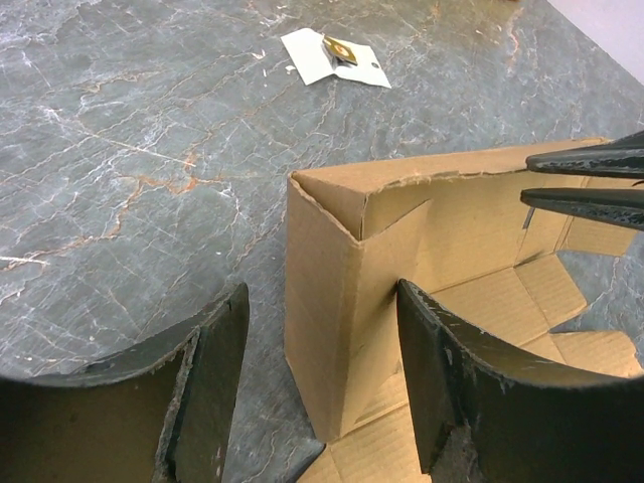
<question>Work out how far the surface at (x=110, y=166) is from the camera's viewpoint.
A) 143 mm
B) 209 mm
C) 444 mm
D) 304 mm</question>
<answer>B</answer>
<question>Find the depth of the surface at (x=64, y=356).
A) 162 mm
B) 99 mm</question>
<answer>A</answer>
<question>From the surface at (x=110, y=166), how far is the surface at (x=64, y=356)?
A) 39 mm
B) 100 mm
C) 24 mm
D) 62 mm</question>
<answer>B</answer>
